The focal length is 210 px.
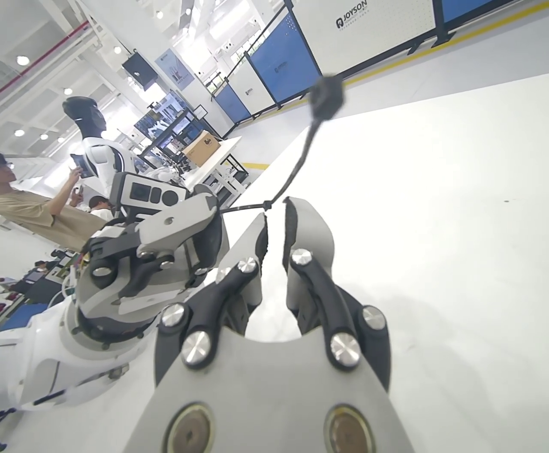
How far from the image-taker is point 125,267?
126mm

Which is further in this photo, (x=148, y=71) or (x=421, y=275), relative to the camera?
(x=148, y=71)

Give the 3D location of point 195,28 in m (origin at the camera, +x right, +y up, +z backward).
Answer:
(-1.810, 4.127, -4.201)

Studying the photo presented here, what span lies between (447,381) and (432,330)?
0.117 ft

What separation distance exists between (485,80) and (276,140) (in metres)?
1.923

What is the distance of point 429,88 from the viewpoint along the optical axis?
1.383 metres

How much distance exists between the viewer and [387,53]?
6.536 feet

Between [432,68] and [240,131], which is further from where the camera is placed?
[240,131]

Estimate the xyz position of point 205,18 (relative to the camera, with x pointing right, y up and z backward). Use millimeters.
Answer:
(-1579, 4286, -4137)

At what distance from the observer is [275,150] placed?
2428 millimetres

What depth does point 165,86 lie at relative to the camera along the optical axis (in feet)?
14.402

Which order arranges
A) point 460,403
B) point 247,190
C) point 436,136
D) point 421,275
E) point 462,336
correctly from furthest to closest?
point 247,190
point 436,136
point 421,275
point 462,336
point 460,403

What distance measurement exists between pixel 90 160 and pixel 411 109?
1.667 m

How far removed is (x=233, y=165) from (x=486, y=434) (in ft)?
8.289

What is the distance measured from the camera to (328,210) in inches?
13.91

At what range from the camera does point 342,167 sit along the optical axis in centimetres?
40.4

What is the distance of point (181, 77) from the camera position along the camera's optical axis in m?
4.271

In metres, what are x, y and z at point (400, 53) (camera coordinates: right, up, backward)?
(1.248, 1.653, -1.961)

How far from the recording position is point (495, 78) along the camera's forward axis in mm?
1085

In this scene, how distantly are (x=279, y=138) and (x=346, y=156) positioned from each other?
234.3 cm

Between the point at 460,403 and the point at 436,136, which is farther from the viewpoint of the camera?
the point at 436,136

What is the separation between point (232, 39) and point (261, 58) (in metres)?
1.805

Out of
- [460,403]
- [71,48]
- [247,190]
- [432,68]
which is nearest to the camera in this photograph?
[460,403]
